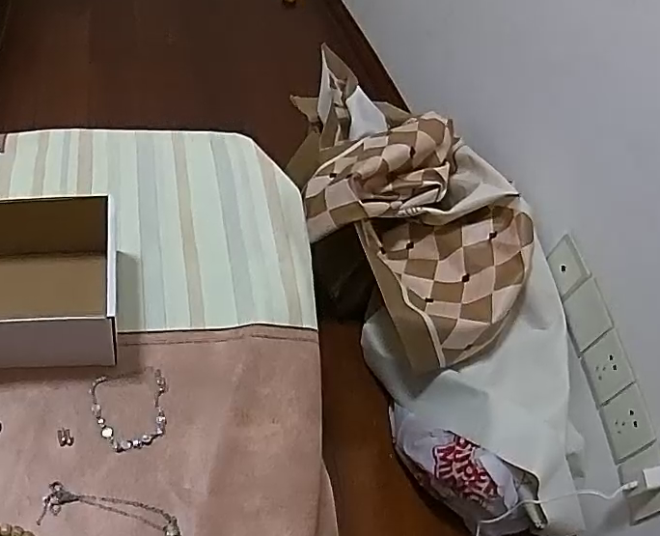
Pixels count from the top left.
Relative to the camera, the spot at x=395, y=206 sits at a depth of 93.0 cm.
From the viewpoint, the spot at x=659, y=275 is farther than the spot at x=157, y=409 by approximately 31.5 cm.
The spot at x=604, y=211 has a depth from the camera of 84.6 cm.
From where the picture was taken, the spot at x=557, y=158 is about 94.6 cm away.
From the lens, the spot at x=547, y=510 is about 73.9 cm away.
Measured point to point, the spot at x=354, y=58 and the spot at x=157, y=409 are 144.5 cm apart.
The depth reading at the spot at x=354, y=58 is 166.3 cm.
